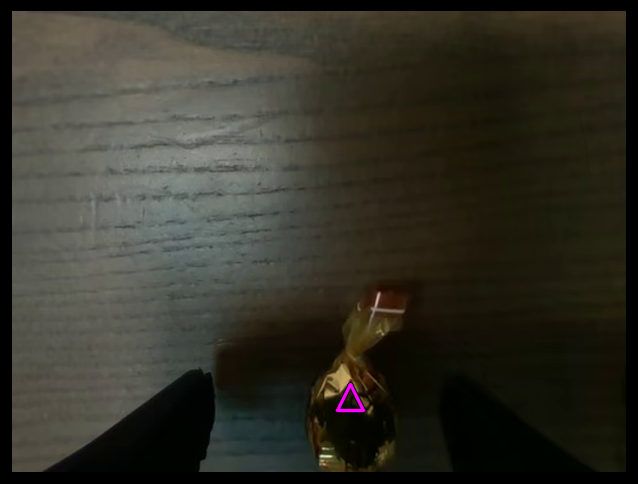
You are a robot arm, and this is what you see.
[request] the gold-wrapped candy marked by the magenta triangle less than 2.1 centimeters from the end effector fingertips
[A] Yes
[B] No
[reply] A
